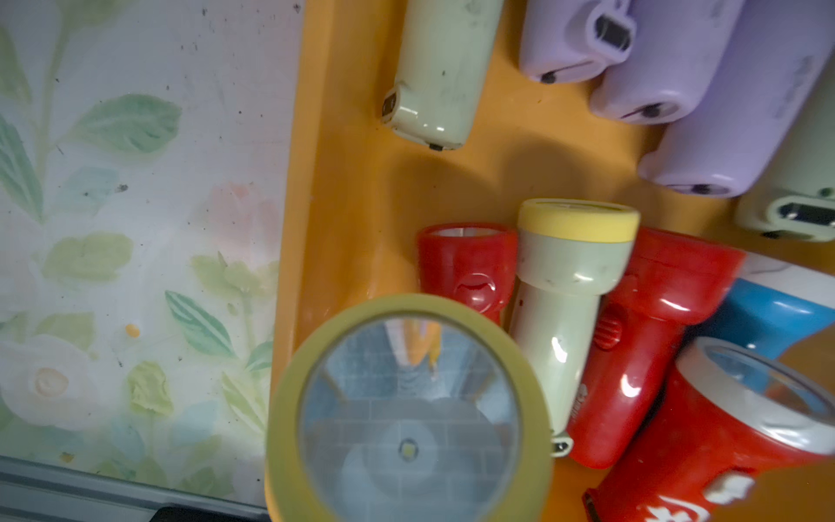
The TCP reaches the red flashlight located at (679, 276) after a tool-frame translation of 112 millimetres right, 35 millimetres up and 46 millimetres forward.
